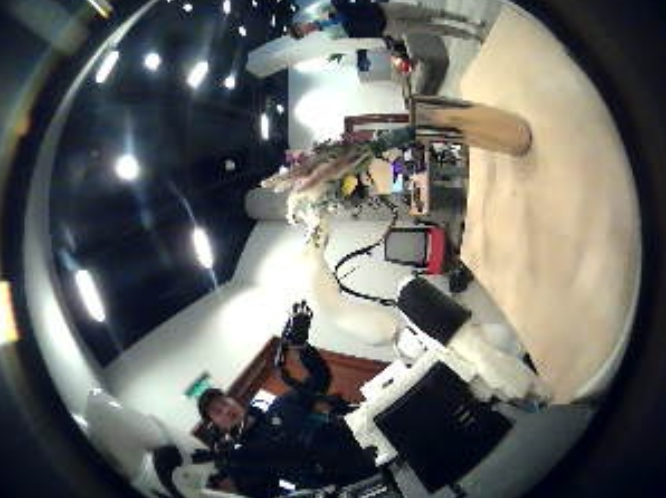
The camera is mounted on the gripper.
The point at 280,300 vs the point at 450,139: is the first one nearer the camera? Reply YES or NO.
NO

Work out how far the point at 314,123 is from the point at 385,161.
~14.3 ft

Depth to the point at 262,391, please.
~3.9 ft

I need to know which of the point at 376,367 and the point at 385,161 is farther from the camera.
The point at 376,367

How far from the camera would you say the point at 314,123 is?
~12.0 ft

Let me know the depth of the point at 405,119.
~10.1 ft

